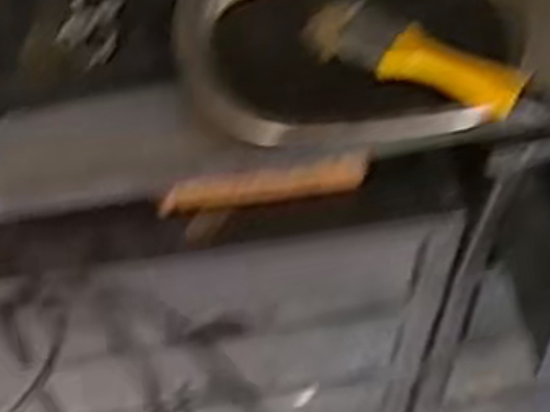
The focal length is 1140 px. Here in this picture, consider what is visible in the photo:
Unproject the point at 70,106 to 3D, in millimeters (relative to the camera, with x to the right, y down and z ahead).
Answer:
(-133, -65, 731)

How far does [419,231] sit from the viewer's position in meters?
0.828

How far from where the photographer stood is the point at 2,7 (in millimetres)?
743

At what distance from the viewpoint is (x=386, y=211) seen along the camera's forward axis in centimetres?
81.6

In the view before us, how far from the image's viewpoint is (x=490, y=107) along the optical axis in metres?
0.688

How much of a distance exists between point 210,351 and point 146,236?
7.67 inches

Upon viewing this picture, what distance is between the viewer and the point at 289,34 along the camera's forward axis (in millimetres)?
751

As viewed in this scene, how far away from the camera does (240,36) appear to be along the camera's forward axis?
0.754 metres

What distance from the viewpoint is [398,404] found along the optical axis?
1.147 m

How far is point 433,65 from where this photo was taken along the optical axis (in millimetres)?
697

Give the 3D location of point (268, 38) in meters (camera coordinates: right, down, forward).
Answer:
(-0.005, -0.110, 0.753)

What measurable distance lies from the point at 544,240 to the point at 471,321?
215mm

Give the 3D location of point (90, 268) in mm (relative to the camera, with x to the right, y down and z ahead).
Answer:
(-130, 44, 787)

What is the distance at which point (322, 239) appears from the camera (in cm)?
83.5
